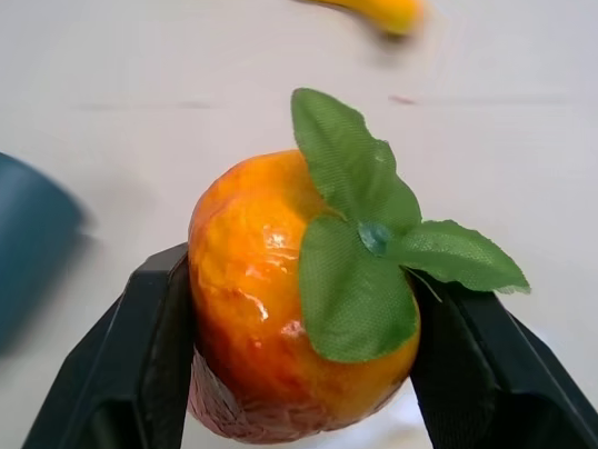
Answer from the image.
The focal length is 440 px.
Relative to the camera, pixel (x=295, y=339) sits at a depth of 6.9cm.
Of pixel (x=345, y=198) and pixel (x=390, y=58), the camera is closer to pixel (x=345, y=198).
The distance from the camera to pixel (x=440, y=256) comes out to 7.6cm.
The straight-line distance between pixel (x=345, y=198) and pixel (x=512, y=270) is 3.1cm.
From where the picture was taken, pixel (x=384, y=340) is about 6.8cm away.
Pixel (x=512, y=270) has a depth from the camera of 7.7cm.
